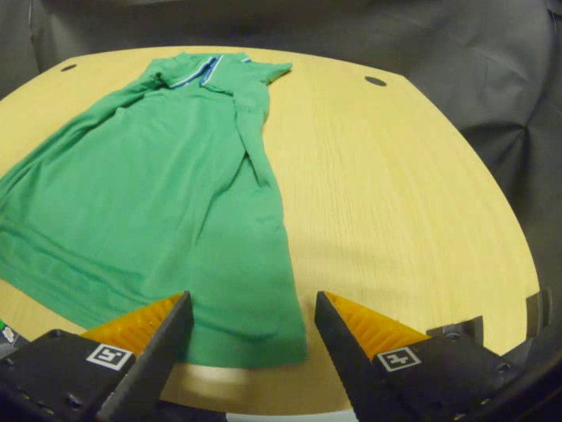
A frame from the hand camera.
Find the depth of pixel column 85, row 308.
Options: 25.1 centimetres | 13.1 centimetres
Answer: 13.1 centimetres
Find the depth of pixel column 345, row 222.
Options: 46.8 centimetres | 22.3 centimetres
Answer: 22.3 centimetres
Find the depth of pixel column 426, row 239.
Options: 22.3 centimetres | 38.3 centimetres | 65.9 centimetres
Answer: 22.3 centimetres
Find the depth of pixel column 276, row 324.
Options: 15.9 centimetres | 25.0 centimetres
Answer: 15.9 centimetres
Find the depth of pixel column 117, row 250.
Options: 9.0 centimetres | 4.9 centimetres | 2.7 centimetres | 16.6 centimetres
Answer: 16.6 centimetres
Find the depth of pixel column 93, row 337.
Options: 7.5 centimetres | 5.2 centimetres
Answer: 7.5 centimetres
